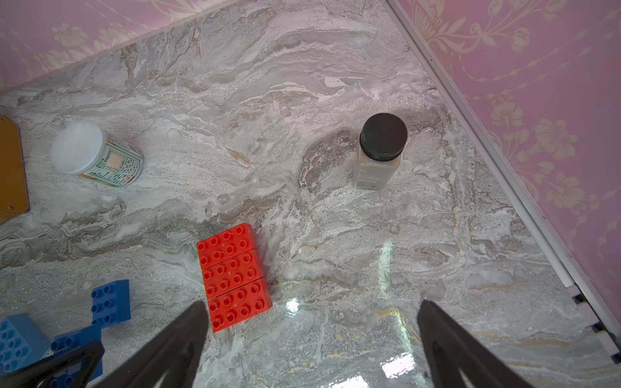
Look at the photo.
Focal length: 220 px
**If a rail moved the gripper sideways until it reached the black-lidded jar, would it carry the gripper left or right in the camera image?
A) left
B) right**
B

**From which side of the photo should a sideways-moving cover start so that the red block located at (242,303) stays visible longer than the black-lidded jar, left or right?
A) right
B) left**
A

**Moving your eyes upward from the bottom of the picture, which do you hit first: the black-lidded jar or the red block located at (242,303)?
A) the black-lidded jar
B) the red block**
B

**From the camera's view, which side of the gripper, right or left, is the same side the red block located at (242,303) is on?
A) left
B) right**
A

